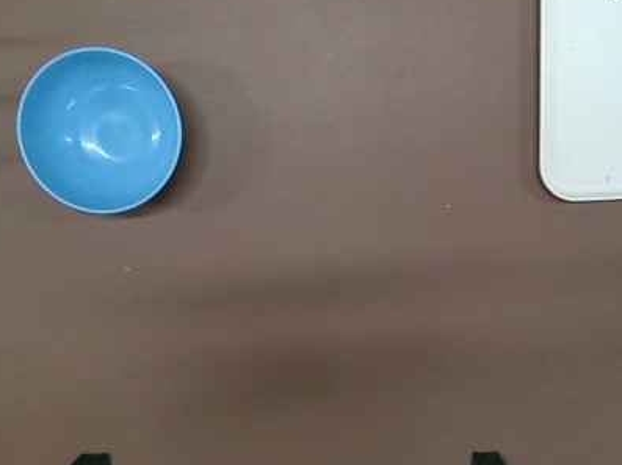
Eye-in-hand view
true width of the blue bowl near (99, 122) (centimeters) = 13.0
